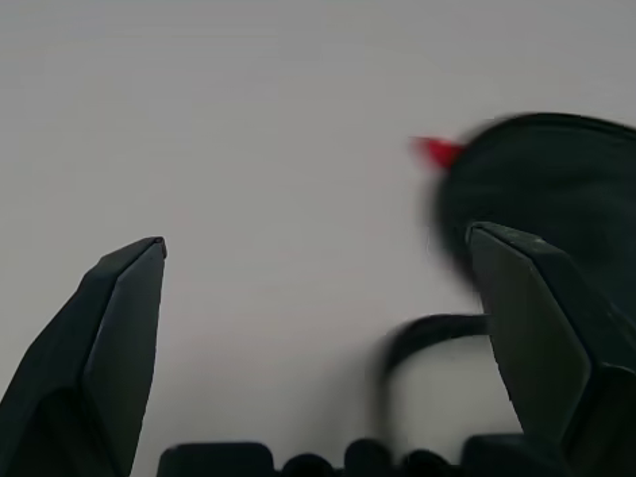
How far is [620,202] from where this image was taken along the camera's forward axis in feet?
1.070

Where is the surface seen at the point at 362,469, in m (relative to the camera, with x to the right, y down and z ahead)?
(0.005, 0.027, 0.063)

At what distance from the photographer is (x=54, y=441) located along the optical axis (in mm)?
73

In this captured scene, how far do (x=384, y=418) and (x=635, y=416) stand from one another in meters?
0.170

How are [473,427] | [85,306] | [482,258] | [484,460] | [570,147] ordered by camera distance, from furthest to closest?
[570,147] > [473,427] > [482,258] > [85,306] > [484,460]

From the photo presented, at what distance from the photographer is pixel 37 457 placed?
68mm

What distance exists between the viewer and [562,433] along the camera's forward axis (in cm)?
8.5

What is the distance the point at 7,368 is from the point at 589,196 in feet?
1.086

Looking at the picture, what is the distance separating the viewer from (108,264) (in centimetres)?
10.0

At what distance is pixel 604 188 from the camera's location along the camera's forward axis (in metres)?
0.333

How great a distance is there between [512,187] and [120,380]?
292mm

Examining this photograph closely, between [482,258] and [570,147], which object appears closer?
[482,258]

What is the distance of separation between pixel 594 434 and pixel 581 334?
0.015 metres

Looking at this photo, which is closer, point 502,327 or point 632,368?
point 632,368

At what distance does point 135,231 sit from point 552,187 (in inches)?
9.86

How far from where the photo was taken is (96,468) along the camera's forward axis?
0.083 m

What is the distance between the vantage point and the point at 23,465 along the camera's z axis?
6.6cm

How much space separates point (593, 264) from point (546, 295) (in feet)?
0.756

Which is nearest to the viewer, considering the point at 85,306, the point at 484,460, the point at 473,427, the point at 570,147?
the point at 484,460

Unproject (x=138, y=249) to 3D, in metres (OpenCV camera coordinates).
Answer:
(-0.038, 0.002, 0.109)

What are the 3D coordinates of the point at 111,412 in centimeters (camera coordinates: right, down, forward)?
(-3.3, 2.8, 8.3)

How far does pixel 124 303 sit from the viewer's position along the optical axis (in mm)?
95

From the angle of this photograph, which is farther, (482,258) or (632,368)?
(482,258)
